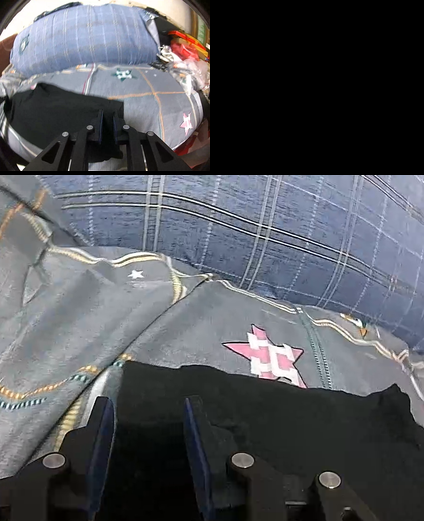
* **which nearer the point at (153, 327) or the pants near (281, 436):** The pants near (281, 436).
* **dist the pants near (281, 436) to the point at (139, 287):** 198mm.
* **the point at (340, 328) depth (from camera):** 425mm.
